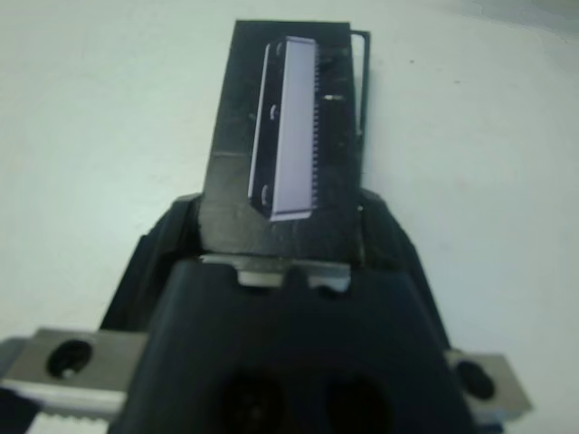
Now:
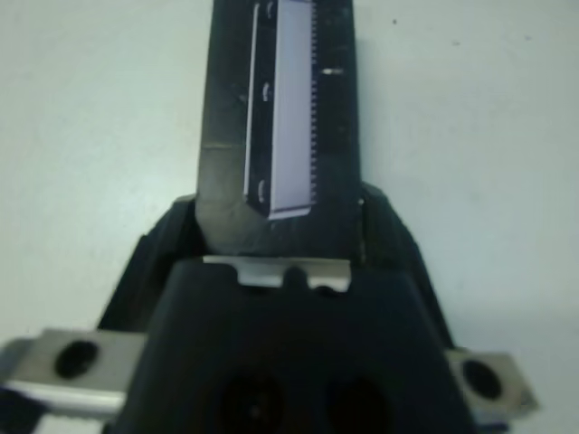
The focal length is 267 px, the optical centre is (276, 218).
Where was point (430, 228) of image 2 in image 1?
[422, 184]
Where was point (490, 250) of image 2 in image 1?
[467, 208]
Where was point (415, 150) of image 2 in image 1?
[420, 134]
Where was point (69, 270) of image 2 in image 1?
[152, 163]
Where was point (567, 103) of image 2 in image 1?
[544, 126]
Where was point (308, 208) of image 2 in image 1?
moved
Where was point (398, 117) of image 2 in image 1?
[411, 112]
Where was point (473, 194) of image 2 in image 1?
[459, 169]
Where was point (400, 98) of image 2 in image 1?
[414, 101]
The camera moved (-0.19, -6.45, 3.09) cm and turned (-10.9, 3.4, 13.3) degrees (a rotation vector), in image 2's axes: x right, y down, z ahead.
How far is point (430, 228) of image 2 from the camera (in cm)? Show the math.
Match in image 1: (422, 184)
Lens distortion: small
Without the rotation = (422, 184) rotated by (10.9, -3.4, -13.3) degrees = (392, 100)
Disparity in y = 100 - 228 = -128 px
Pixels from centre = 100 - 218 = -118 px
Depth = (focal length * move down - pixels from centre * move ahead) / disparity = (267 * (-6.45) - (-118) * 3.09) / (-128) = (-1722.15 - (-364.62)) / (-128) = -1357.53 / (-128) = 10.6 cm
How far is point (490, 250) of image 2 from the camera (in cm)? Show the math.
Match in image 1: (467, 208)
Lens distortion: small
Without the rotation = (467, 208) rotated by (10.9, -3.4, -13.3) degrees = (438, 115)
Disparity in y = 115 - 250 = -135 px
Pixels from centre = 115 - 218 = -103 px
Depth = (focal length * move down - pixels from centre * move ahead) / disparity = (267 * (-6.45) - (-103) * 3.09) / (-135) = (-1722.15 - (-318.27)) / (-135) = -1403.88 / (-135) = 10.4 cm
